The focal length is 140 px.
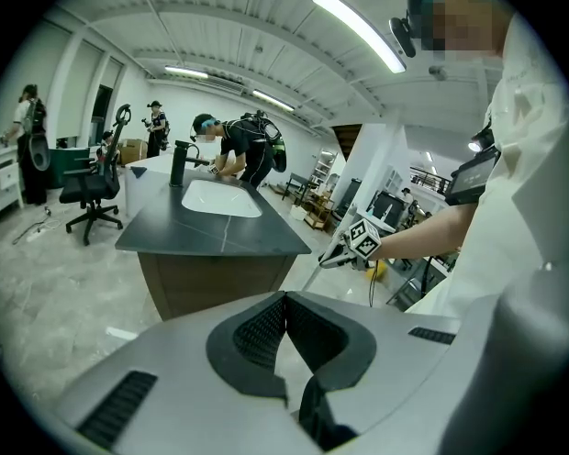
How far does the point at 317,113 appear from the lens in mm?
3063

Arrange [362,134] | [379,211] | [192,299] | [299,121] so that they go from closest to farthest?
[192,299]
[379,211]
[362,134]
[299,121]

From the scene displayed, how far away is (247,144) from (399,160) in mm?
4048

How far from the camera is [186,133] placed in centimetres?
316.4

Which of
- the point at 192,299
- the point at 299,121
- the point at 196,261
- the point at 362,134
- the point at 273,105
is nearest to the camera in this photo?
the point at 196,261

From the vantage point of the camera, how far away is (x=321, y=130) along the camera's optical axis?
4176 millimetres

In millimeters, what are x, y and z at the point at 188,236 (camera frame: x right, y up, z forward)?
(-212, -20, 271)

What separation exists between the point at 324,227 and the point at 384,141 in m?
2.08

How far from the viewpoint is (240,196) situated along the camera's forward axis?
0.68m

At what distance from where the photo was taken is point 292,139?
428.3 centimetres

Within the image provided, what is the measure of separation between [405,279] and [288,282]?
1776 mm

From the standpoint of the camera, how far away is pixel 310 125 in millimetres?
4044

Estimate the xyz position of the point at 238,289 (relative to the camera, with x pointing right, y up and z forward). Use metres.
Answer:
(-0.157, -0.211, 0.437)

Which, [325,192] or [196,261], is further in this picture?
[325,192]

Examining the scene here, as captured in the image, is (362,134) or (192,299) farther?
(362,134)

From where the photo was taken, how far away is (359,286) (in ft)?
5.26

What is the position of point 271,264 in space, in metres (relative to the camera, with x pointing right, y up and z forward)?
(-0.043, -0.122, 0.444)

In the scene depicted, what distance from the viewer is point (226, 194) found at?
2.038ft

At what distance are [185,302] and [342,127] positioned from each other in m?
4.73

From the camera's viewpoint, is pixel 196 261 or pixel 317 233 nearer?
pixel 196 261

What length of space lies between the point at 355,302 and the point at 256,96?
539.1cm

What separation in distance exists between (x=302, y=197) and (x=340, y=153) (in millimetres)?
2382

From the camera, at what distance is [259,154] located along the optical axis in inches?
47.58
